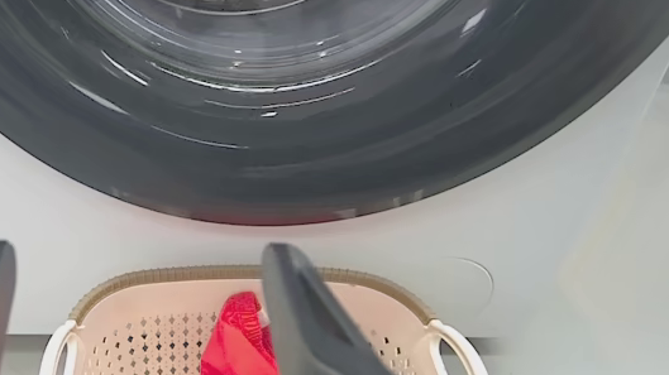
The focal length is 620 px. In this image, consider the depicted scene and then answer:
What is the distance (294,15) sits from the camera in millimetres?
441

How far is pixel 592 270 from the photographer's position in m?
0.799

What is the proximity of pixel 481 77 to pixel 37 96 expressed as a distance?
0.272 m

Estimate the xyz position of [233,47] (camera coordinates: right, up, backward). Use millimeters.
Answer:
(-68, 98, -438)

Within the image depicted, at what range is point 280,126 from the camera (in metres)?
0.410

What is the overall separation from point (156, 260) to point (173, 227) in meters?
0.040

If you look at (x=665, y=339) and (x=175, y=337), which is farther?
(x=665, y=339)

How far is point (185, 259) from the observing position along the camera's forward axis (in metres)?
0.520

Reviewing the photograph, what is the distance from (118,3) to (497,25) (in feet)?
0.774

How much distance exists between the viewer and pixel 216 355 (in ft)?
1.558

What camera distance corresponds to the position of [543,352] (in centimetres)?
68.7

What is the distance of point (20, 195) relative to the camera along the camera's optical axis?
0.452m

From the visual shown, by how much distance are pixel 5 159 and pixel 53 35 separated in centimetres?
12.4

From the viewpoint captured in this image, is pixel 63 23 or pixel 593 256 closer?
pixel 63 23

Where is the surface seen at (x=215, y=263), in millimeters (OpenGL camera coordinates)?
(-97, -65, -527)

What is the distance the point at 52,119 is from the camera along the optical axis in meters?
0.375

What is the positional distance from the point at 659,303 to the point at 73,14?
67.4 centimetres

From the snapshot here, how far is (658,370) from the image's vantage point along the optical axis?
698 millimetres

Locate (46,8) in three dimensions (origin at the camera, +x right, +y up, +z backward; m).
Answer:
(-0.175, 0.112, -0.359)

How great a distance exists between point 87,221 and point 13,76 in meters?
0.158

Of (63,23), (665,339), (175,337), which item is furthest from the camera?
(665,339)

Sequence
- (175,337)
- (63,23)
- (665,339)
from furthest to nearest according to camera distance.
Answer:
(665,339)
(175,337)
(63,23)
